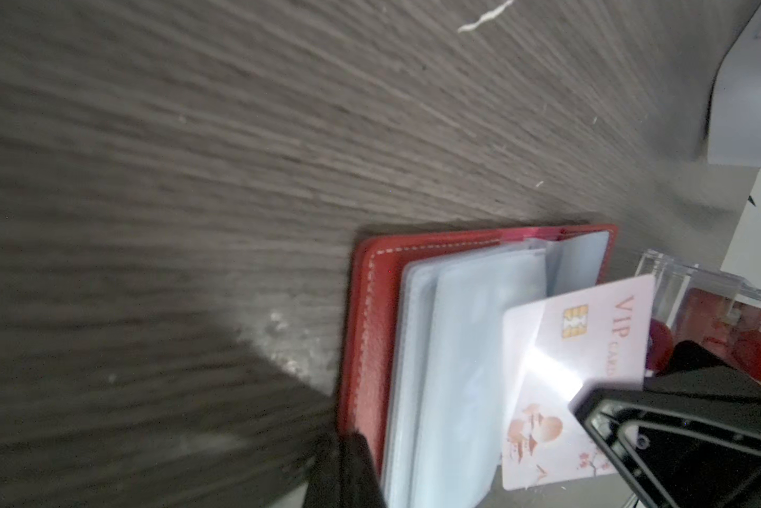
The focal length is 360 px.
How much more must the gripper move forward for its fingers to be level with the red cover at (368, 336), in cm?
0.6 cm
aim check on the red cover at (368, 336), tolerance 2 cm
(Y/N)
N
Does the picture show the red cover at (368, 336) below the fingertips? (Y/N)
N
